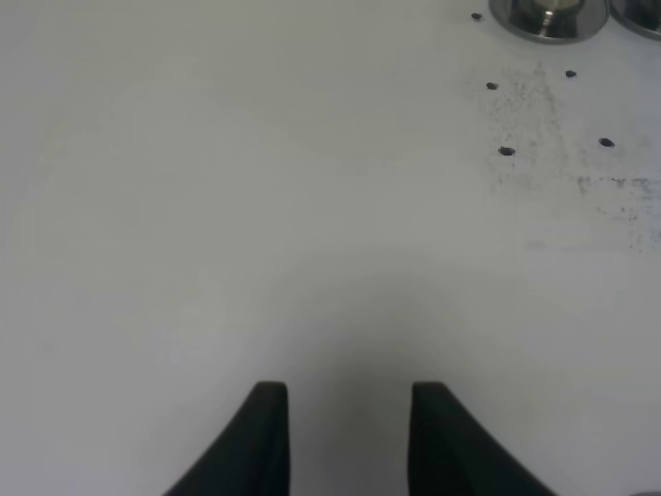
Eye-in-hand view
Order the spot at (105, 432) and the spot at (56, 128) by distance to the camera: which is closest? spot at (105, 432)
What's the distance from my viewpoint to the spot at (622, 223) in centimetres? 37.8
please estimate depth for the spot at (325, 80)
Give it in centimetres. 44.0
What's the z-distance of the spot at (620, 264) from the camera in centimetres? 36.2
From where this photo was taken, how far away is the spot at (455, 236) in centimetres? 36.9
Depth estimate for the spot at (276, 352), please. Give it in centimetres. 32.6
